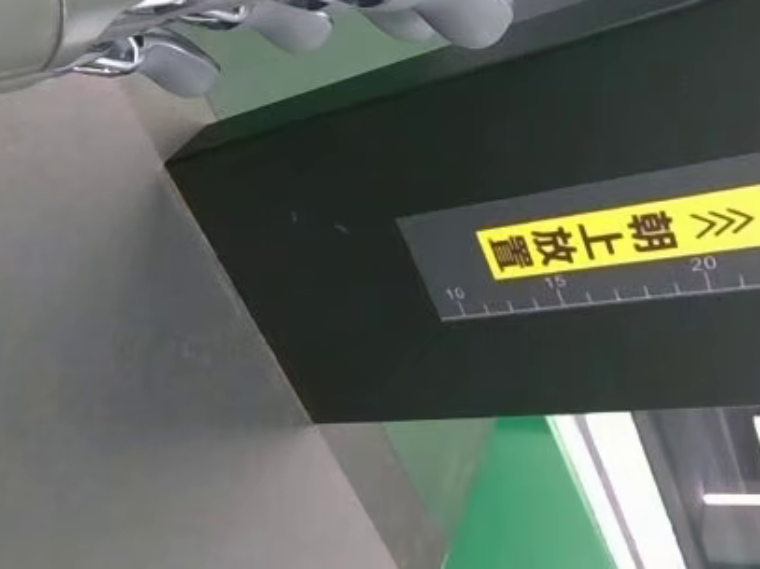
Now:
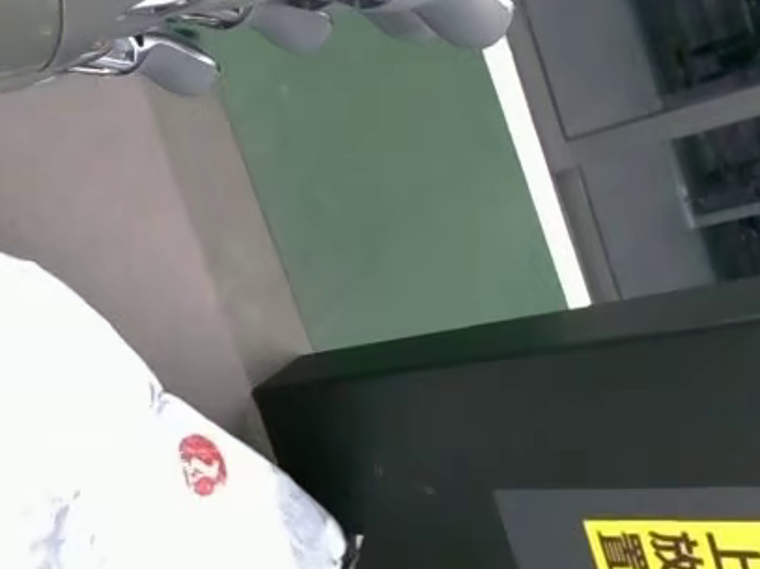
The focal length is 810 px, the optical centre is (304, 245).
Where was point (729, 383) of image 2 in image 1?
[590, 89]
